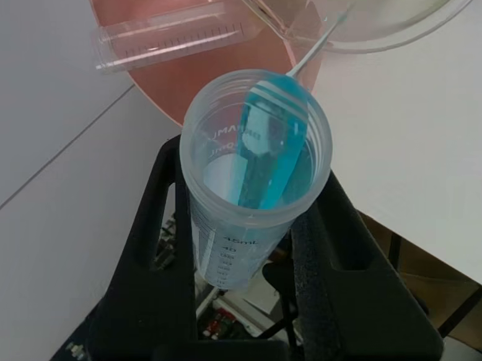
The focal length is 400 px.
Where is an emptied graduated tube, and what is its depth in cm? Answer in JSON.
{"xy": [140, 43], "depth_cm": 25.4}
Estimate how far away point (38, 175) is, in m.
0.398
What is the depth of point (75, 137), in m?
0.419
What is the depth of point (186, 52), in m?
0.256
